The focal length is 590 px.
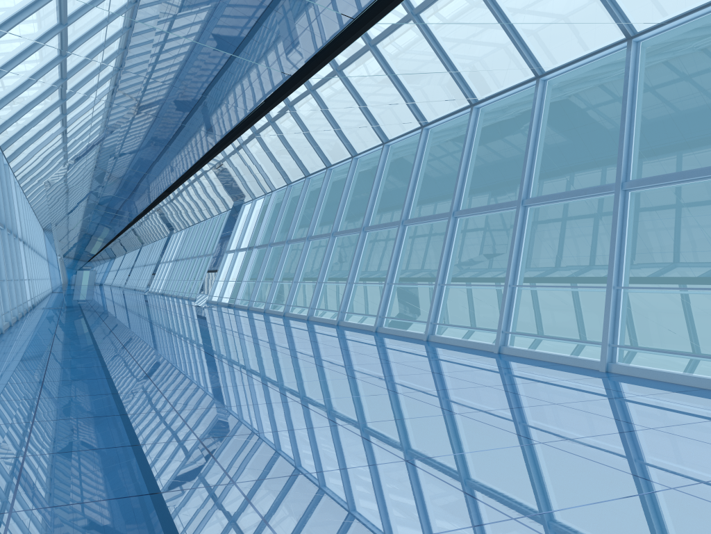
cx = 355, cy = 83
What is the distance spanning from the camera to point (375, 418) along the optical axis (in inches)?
176

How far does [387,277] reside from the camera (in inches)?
492

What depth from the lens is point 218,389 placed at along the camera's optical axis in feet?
18.4

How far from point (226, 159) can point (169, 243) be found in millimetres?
29907

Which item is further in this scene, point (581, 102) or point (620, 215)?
point (581, 102)

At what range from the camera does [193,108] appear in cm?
990

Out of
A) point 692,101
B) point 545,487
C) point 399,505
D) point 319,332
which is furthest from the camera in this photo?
point 692,101

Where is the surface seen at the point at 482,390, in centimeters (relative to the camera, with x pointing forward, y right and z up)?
(565, 122, -295)

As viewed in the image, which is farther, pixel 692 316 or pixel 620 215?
pixel 692 316

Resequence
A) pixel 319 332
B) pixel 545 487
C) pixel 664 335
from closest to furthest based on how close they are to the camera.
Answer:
pixel 545 487, pixel 319 332, pixel 664 335

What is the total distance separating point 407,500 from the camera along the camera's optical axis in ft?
9.17

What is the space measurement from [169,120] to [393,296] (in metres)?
27.9

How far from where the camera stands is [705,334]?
48.8m

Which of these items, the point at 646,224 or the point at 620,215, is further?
the point at 646,224

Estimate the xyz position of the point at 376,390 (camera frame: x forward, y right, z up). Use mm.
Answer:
(5612, 202, -2925)

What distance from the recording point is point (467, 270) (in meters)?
40.6

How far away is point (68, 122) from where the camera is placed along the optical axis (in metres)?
12.4

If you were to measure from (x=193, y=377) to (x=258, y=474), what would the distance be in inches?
138

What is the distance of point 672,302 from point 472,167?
21.5 metres

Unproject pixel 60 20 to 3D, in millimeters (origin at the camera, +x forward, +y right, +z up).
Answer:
(7543, -3782, 808)

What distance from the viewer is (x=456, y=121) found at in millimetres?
46475

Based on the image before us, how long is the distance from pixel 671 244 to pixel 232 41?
54.3 m

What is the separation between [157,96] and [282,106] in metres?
2.16
